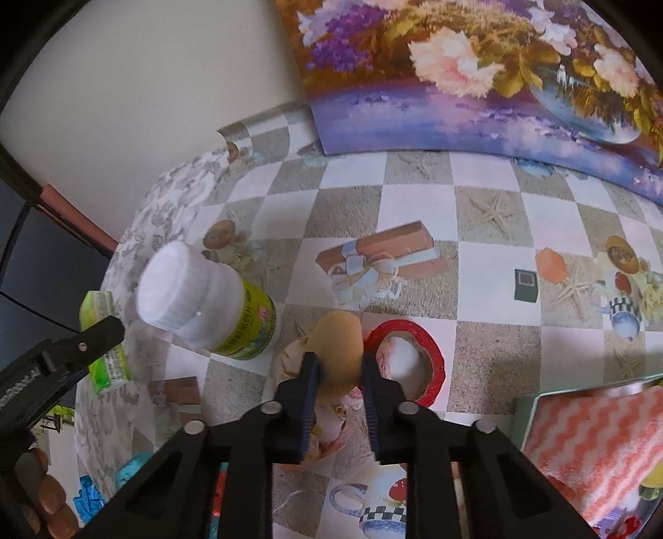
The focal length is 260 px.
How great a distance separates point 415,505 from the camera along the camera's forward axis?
1.60 inches

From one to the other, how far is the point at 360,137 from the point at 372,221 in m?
0.108

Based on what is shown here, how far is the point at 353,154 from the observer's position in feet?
0.842

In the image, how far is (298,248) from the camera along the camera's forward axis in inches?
8.92

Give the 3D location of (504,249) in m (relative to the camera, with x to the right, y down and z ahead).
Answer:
(0.131, -0.033, 0.166)

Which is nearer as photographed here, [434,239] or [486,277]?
[486,277]

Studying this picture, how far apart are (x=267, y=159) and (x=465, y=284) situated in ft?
0.974

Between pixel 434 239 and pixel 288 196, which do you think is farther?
pixel 288 196

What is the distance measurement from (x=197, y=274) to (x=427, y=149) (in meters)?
0.245

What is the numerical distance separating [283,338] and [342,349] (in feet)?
0.297

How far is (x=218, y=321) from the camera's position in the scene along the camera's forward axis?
0.436 ft

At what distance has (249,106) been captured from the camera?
0.318 meters

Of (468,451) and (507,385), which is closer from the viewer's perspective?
(468,451)

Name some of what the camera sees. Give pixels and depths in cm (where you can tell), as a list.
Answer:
- flower painting (477, 69)
- orange-white cloth (592, 447)
- tray (523, 407): 10.8 cm
- red tape ring (407, 365)
- small soft doll (336, 346): 12.0 cm
- white-capped bottle (206, 300): 12.4 cm

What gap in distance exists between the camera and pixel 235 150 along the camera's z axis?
33.5cm

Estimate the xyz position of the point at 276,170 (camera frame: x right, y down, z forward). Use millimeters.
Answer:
(-75, -154, 290)

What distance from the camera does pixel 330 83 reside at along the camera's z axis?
0.193m

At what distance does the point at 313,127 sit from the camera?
0.282m
